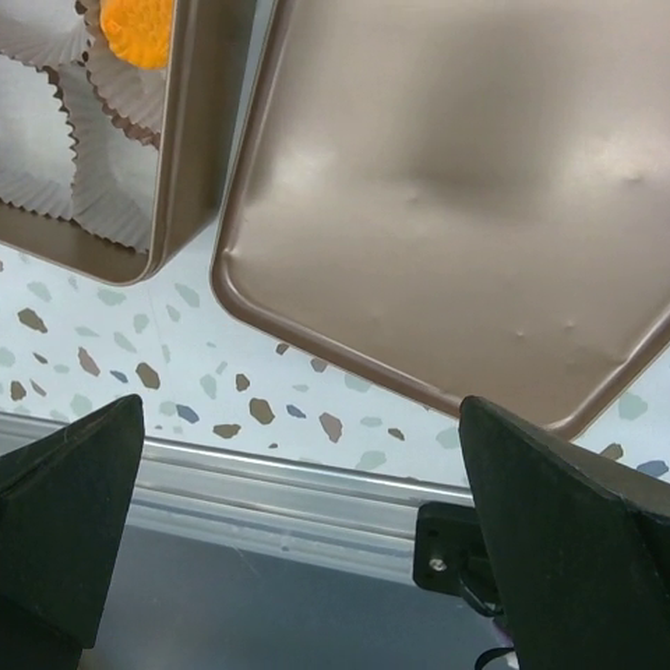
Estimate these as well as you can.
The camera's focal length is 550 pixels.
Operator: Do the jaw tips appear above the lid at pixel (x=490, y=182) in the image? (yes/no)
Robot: no
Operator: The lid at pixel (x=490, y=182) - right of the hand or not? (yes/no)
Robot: yes
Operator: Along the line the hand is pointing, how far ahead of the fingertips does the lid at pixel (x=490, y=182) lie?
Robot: 0.101 meters
